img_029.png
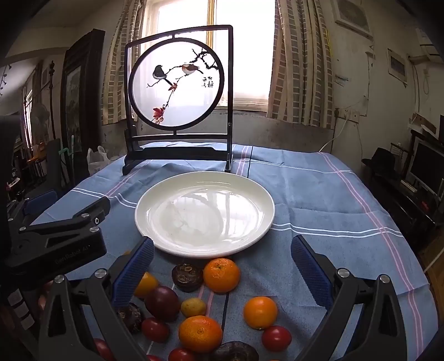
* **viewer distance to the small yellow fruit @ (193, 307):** 15 cm
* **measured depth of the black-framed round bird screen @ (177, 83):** 42 cm
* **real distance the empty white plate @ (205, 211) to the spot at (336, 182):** 40 cm
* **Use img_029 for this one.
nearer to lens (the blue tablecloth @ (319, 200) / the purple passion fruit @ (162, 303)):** the purple passion fruit
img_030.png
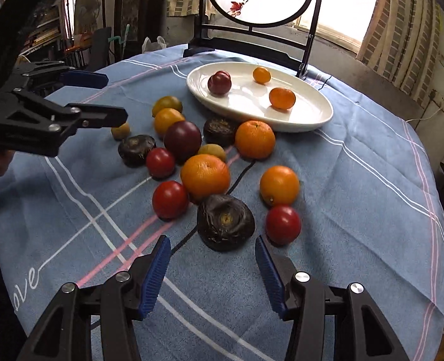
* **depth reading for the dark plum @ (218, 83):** 28 cm
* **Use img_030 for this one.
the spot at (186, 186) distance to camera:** 16 cm
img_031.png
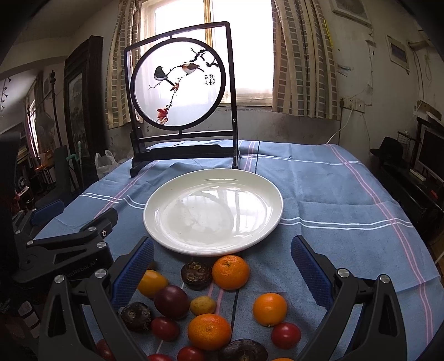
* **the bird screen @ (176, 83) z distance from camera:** 42 cm
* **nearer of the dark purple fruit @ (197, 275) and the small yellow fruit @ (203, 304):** the small yellow fruit
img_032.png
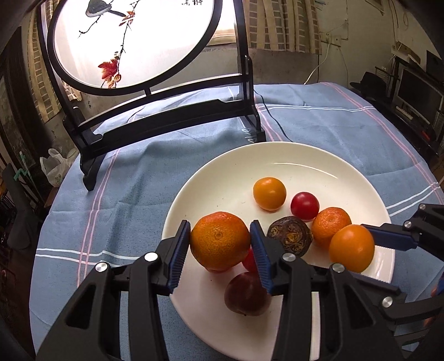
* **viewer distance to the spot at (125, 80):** 21 cm
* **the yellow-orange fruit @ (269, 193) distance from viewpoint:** 17 cm
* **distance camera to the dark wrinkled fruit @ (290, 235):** 14 cm
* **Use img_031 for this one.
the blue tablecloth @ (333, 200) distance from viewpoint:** 33 cm
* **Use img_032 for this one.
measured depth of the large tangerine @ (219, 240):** 10 cm
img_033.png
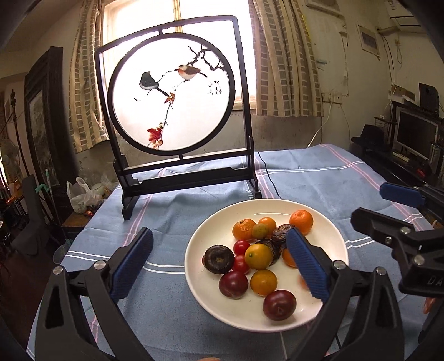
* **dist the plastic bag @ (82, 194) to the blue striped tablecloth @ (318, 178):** 131 cm
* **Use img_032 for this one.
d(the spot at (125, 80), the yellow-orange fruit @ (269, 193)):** 28 cm
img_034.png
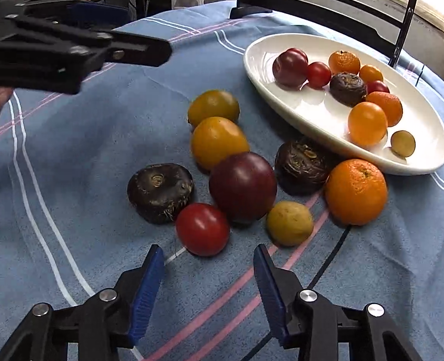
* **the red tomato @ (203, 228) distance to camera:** 12 cm
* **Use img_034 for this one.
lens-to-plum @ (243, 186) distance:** 13 cm
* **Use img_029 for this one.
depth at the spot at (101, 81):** 107 cm
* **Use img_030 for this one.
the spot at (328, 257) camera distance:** 13 cm
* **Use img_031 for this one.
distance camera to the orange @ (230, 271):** 18 cm
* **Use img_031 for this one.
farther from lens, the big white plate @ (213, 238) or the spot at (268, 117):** the spot at (268, 117)
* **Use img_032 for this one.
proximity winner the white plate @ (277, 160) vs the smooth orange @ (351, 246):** the smooth orange
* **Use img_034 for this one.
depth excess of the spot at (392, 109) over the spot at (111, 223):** 4 cm
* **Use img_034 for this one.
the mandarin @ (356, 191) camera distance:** 13 cm
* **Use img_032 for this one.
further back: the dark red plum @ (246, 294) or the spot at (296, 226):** the spot at (296, 226)
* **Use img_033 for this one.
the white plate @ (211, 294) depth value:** 20 cm
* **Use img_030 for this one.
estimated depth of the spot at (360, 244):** 16 cm
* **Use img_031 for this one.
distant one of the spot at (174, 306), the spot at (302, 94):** the spot at (302, 94)
